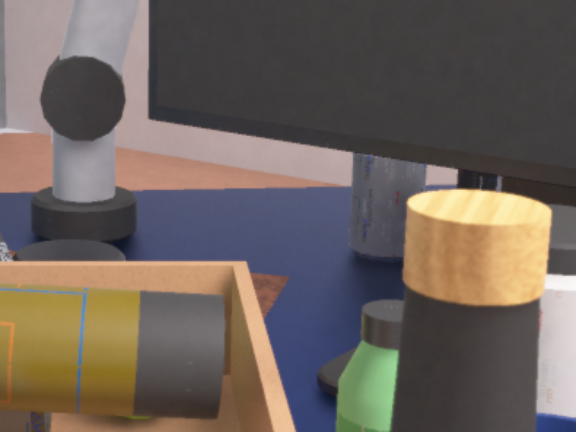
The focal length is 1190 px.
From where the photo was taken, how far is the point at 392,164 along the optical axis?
994 millimetres

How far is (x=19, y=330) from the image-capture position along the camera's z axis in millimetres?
539

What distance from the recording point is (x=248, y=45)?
2.688 ft

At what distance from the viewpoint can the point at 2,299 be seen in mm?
547

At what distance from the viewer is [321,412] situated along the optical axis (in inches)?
28.16

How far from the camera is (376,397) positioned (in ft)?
1.729

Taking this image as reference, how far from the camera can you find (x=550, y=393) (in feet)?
1.827

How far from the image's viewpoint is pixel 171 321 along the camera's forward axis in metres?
0.553
